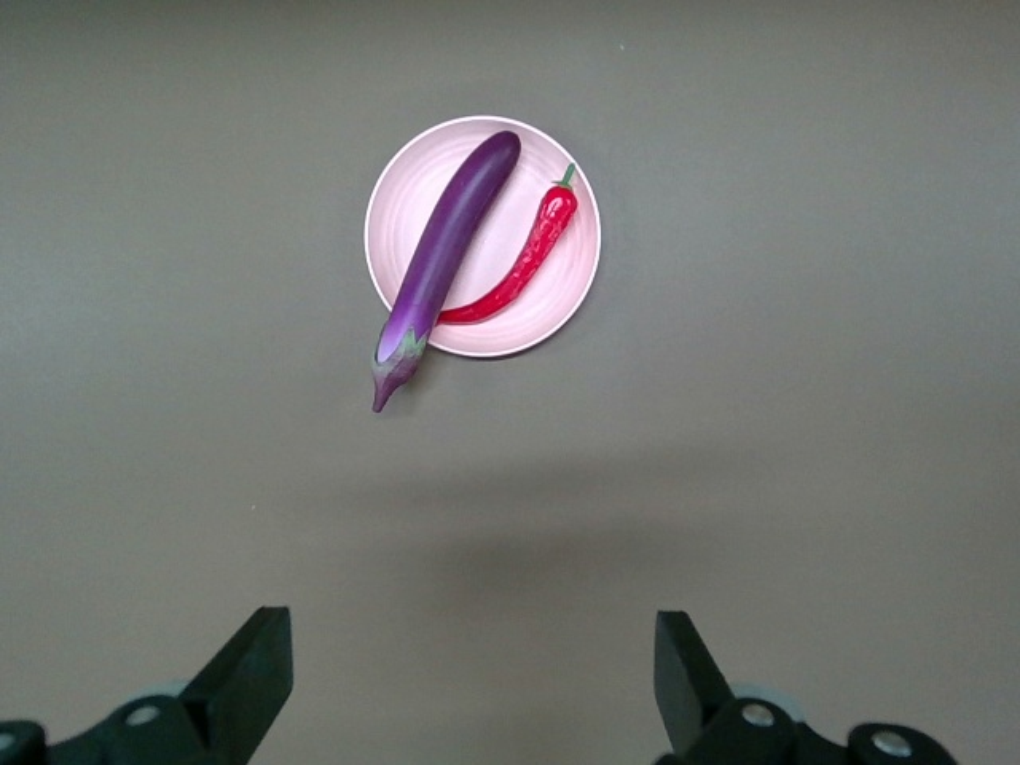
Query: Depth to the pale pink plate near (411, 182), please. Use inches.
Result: 20.7
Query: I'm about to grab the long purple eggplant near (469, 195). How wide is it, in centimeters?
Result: 3.7
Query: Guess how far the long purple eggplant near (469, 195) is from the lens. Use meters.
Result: 0.494
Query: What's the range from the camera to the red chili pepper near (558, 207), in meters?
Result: 0.503
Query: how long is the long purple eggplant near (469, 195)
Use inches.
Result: 9.3
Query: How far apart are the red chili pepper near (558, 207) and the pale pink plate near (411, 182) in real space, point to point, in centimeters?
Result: 12.9
